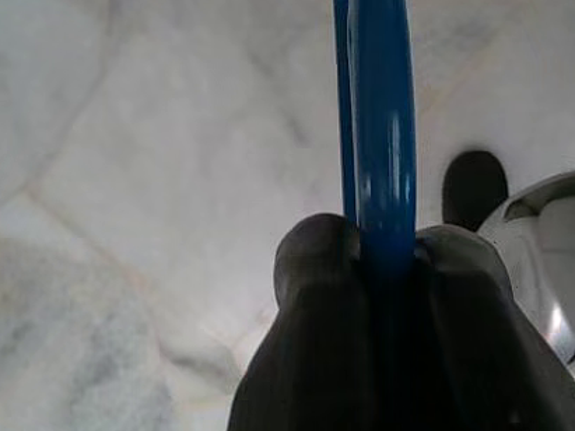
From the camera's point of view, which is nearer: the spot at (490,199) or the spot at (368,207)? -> It looks like the spot at (368,207) is nearer.
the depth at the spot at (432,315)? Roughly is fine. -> Roughly 7 centimeters.
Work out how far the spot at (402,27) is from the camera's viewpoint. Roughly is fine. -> Looks like 8 centimeters.
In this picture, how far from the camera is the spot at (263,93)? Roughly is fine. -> Its depth is about 63 centimeters.
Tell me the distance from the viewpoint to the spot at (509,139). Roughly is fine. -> Its depth is about 58 centimeters.
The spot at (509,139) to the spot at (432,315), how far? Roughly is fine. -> Estimated: 56 centimeters.
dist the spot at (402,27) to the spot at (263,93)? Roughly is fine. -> 56 centimeters
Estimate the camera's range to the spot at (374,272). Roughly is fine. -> I'd say 8 centimeters.
